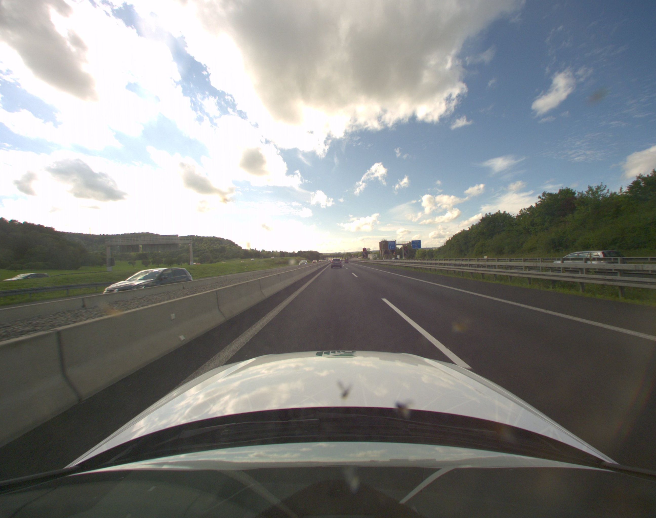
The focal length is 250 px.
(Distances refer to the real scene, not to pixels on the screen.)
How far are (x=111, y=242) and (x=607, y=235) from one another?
3620 inches

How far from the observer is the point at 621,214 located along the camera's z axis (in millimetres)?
33247

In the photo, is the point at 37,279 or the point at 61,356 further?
the point at 37,279

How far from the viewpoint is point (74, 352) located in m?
2.82

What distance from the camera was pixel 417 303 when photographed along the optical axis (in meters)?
8.07

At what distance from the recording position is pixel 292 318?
254 inches

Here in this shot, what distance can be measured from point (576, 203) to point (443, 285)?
44837 millimetres

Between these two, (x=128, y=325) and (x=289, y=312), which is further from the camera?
(x=289, y=312)

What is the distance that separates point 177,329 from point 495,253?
226 feet

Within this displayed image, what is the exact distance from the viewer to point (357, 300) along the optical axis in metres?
9.10

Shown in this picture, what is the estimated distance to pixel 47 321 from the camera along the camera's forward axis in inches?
156

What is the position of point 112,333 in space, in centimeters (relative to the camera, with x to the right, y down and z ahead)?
(-298, 102, 332)

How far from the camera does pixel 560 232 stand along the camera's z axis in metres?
36.9

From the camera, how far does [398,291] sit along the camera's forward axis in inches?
435

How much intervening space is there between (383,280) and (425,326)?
11.5 m

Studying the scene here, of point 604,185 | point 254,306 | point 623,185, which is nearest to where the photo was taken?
point 254,306

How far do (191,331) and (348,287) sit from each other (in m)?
8.95

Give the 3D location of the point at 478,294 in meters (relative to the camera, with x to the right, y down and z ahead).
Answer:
(5.86, 1.45, 9.88)

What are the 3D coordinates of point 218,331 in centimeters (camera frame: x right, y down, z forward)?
(-251, 160, 539)

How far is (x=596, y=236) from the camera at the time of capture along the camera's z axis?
3124cm

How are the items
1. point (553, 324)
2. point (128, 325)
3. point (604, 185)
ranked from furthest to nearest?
point (604, 185), point (553, 324), point (128, 325)

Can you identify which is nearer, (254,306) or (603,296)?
(254,306)

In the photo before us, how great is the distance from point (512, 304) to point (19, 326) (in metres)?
11.1
